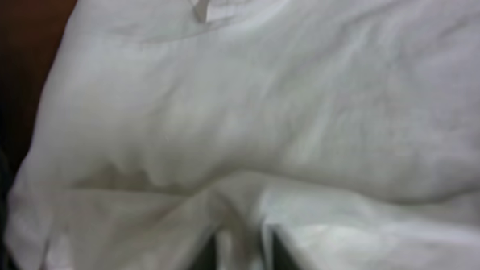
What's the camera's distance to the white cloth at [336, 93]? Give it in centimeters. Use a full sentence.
Looking through the camera, the white cloth at [336, 93] is about 19.9 centimeters away.

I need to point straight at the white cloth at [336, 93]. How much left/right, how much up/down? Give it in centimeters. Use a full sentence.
The alignment correction needed for the white cloth at [336, 93] in the end effector's frame is 6.9 centimeters right and 2.0 centimeters up.

